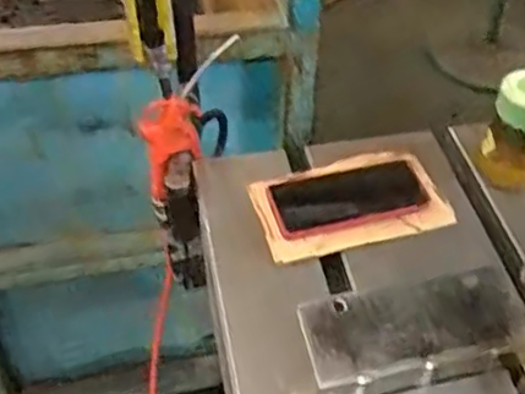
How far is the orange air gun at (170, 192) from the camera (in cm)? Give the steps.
Edges: (173, 94), (179, 284)
Actual span ≈ 21.7 cm
Span in the image = √((179 - 173)² + (284 - 94)²) = 190 px
Focal length ≈ 770 px
Distance = focal length · actual span / span in the image = 770 · 21.7 / 190 = 87.9 cm
